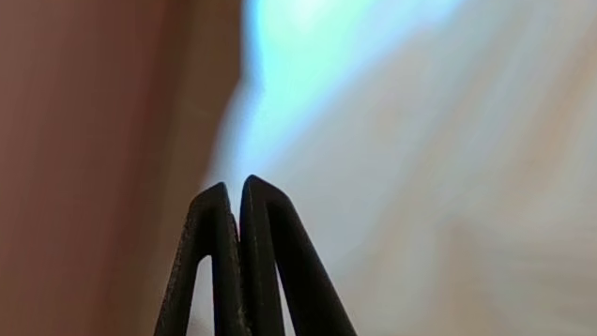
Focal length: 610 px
> From where this photo was taken, how far away is the spot at pixel (86, 198)? No need to be exact. Don't use digits.
one hundred forty-two centimetres
> Please report the distance between the lens and the spot at pixel (141, 52). No need to be exact. Don't use digits.
one hundred ninety centimetres
> Of the spot at pixel (499, 25) and the spot at pixel (374, 26), which is a longer way from the camera?
the spot at pixel (374, 26)
> Camera-wise, the spot at pixel (384, 175) or the spot at pixel (202, 27), which is closer?
the spot at pixel (384, 175)
> Let me know the depth of the spot at pixel (110, 322). No need to be exact. Don't use digits.
one hundred thirty-six centimetres
> Please compute the straight-line distance between the spot at pixel (110, 322) and the spot at pixel (374, 26). No need to be exact. Don't use digits.
one hundred five centimetres
